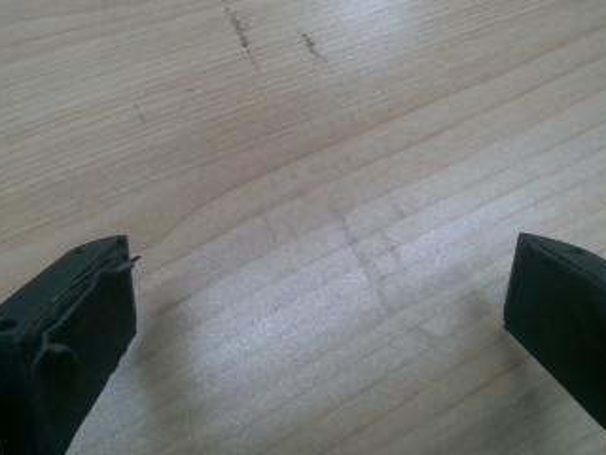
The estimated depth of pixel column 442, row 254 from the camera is 113 mm.
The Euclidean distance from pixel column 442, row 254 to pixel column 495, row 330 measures 22 mm.
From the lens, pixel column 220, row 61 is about 142 mm away.
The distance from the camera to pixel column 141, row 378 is 99 mm.
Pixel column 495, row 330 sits 105 mm from the camera.
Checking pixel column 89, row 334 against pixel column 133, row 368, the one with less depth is pixel column 89, row 334.
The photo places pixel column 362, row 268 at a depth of 111 mm.
